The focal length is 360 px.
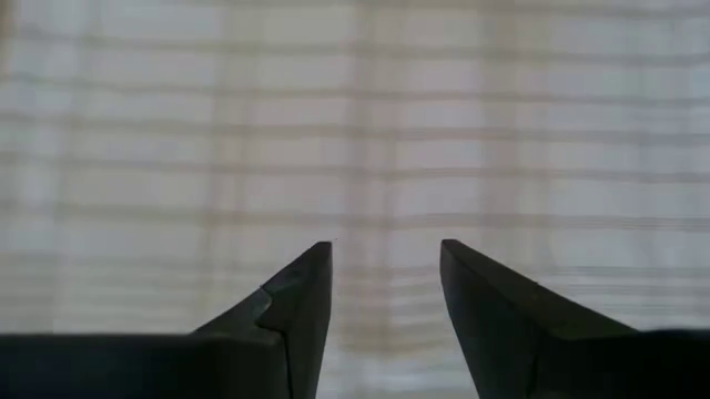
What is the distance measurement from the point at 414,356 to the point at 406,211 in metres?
0.064

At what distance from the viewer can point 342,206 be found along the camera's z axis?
165 millimetres

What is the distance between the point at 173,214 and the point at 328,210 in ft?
0.232

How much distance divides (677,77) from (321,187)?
0.188 m

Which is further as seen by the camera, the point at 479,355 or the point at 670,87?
the point at 670,87

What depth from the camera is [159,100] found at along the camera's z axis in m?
0.170

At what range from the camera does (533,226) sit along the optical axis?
167 millimetres

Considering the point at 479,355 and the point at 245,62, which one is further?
the point at 245,62

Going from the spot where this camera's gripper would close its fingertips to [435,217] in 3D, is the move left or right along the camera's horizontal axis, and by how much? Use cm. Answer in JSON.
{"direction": "right", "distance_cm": 2.7}

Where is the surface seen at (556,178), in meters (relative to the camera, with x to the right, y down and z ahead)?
(0.096, -0.010, 0.170)

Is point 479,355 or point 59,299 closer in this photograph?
point 479,355

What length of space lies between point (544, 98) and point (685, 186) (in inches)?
3.13

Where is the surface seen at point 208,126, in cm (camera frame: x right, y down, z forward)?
(-6.9, -3.4, 16.8)

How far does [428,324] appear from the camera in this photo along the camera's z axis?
15.9 cm

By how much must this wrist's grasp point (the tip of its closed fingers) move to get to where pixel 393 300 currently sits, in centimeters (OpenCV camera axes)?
(0.7, 2.7, 5.1)

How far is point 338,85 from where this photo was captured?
17.3 cm

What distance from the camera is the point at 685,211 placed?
170mm

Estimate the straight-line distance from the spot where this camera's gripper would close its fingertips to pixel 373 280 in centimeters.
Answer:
5.5

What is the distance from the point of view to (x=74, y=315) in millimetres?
157

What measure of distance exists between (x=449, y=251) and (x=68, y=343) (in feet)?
0.274

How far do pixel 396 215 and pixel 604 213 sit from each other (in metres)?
0.099

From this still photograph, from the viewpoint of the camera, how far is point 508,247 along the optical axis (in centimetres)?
16.5

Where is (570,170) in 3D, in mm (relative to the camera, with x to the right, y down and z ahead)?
(104, -14, 171)

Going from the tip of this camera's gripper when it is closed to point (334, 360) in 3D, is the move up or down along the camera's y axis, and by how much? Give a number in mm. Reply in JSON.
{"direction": "down", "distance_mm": 52}

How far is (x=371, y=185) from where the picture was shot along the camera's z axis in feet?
0.547
